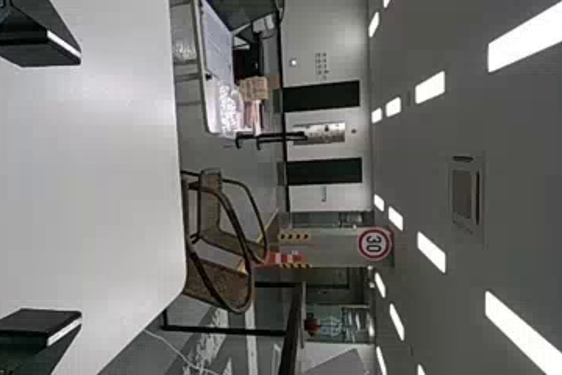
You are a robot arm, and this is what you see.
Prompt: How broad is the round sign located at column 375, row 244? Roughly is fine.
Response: 0.4 m

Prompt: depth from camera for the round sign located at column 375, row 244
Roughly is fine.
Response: 4.7 m

